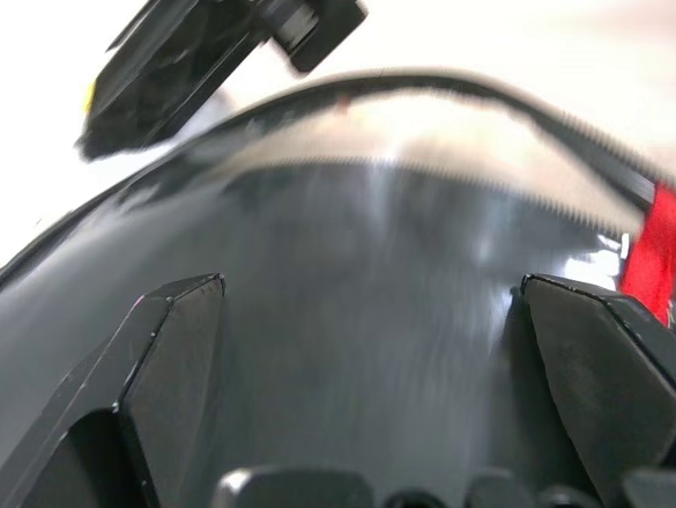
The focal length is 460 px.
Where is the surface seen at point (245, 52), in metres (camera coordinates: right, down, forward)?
(-0.026, -0.058, 0.130)

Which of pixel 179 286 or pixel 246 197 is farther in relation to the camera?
pixel 246 197

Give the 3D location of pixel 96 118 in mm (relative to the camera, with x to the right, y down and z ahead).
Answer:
(-71, -40, 133)

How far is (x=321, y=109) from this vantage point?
0.498ft

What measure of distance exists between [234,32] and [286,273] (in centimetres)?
6.8

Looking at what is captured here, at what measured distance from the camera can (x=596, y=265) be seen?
107mm

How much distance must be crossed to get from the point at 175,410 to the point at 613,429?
6.8 centimetres

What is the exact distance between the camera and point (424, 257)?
112 mm

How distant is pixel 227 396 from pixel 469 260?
64mm

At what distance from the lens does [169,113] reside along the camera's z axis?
14.0 centimetres

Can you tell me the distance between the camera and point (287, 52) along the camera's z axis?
13.2cm

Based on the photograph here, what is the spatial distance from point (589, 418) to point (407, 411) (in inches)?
1.27

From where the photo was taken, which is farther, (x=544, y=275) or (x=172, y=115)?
(x=172, y=115)

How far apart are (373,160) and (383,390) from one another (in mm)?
71

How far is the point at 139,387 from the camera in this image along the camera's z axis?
6.1cm

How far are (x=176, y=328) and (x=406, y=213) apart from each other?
0.069 metres

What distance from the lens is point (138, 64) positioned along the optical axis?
0.401 feet

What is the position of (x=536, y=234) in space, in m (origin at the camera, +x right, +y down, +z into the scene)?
(0.050, -0.005, 0.114)

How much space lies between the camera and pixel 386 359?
0.318 feet

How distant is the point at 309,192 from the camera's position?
0.424 ft
